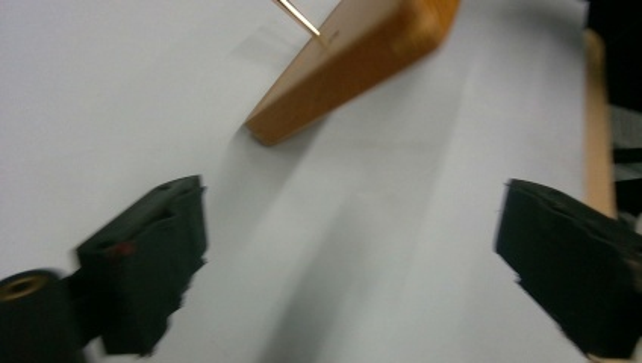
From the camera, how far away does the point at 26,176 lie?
0.541 ft

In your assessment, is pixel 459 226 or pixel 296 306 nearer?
pixel 296 306

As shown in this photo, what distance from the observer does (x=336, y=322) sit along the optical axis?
0.158 m

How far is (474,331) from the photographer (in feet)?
0.553

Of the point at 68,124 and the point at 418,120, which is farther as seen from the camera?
the point at 418,120

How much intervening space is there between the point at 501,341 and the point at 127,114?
24.4 centimetres

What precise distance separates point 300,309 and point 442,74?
22.1cm

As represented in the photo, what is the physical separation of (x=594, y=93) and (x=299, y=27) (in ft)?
0.927

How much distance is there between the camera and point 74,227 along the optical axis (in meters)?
0.157

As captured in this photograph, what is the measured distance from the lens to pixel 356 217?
0.189 meters

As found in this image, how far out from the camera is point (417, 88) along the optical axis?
0.259 m

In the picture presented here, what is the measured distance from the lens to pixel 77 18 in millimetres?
227

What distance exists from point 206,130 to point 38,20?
0.145 meters

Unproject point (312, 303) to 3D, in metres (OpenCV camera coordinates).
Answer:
(-0.004, 0.059, 0.161)

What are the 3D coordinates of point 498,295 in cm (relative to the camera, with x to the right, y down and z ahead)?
(9.9, 6.3, 18.1)

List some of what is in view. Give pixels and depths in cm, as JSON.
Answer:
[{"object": "bar", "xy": [356, 64], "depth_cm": 11.7}]

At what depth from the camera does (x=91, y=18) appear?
229 mm

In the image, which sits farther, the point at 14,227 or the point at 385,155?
the point at 385,155
